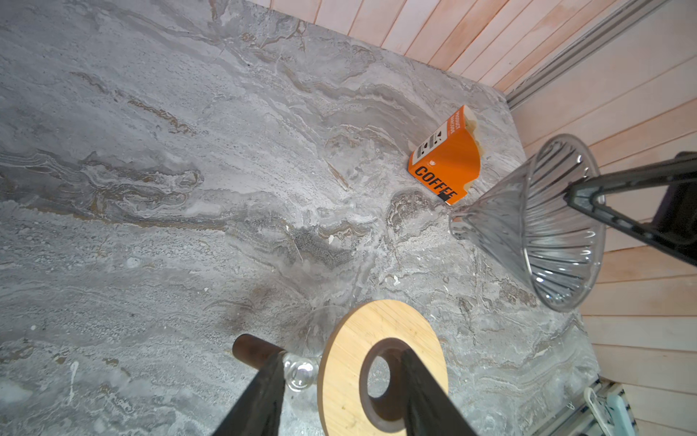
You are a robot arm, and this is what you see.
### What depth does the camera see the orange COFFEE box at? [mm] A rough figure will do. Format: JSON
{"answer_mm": 407}

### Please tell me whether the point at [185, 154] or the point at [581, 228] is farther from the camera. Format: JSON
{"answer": "point at [185, 154]"}

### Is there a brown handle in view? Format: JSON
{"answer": true}

